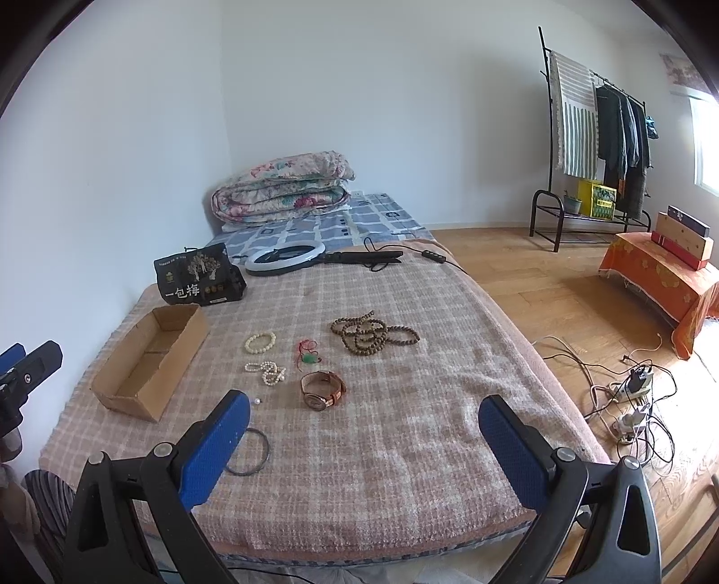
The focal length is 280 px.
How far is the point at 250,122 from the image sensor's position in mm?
1395

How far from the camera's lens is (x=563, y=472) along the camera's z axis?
52 millimetres

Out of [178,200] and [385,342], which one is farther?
[178,200]

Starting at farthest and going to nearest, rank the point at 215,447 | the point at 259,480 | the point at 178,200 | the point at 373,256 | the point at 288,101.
the point at 288,101, the point at 178,200, the point at 373,256, the point at 259,480, the point at 215,447

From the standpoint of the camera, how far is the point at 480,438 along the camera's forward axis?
29.1 cm

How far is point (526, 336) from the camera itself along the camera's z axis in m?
0.899

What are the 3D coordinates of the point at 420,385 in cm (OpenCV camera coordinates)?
(8.0, 10.0, 36.5)

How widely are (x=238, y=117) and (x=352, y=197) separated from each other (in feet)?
3.235

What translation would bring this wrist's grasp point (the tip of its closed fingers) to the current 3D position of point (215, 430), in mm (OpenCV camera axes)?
(-50, 3, -52)

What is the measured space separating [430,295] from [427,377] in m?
0.223

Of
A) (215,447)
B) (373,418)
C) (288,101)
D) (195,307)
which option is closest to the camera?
(215,447)

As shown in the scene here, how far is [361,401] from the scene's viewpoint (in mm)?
359

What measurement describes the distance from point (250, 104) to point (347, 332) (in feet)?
5.829

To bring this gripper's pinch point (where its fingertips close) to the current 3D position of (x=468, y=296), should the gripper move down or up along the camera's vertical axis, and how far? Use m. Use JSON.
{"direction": "up", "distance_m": 0.069}

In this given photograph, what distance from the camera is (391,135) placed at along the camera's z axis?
1554 mm

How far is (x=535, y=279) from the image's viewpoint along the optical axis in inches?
49.03

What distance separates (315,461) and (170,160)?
1.270 metres

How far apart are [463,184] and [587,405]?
1.679 metres

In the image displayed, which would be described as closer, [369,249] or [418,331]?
[418,331]

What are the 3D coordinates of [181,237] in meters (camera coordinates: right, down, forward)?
(-0.791, -0.328, 1.000)

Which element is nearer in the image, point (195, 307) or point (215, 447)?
point (215, 447)

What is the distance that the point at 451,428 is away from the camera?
1.008 ft

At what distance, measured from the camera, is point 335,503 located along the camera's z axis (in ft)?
0.787

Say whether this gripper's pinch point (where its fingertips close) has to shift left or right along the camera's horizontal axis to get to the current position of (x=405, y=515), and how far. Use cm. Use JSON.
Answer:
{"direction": "right", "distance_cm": 4.2}

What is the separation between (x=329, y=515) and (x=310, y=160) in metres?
1.375

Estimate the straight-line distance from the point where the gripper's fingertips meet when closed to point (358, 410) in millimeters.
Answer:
237

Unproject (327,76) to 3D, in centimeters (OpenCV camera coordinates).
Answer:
(-21.9, -152.3, 129.0)
